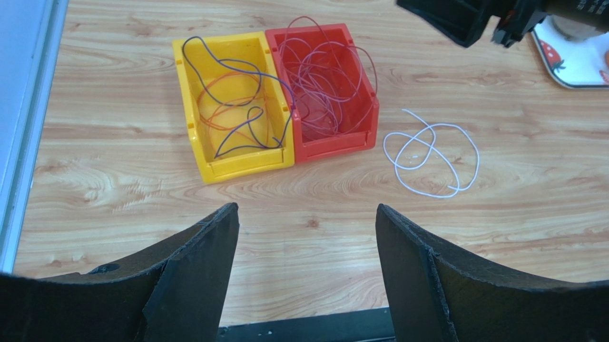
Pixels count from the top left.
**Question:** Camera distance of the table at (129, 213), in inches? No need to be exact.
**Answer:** 15 inches

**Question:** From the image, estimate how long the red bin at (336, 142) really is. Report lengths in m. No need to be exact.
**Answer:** 0.18 metres

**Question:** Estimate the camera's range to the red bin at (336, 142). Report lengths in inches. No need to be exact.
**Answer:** 17 inches

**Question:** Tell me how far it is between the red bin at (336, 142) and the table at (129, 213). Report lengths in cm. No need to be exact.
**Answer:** 28 centimetres

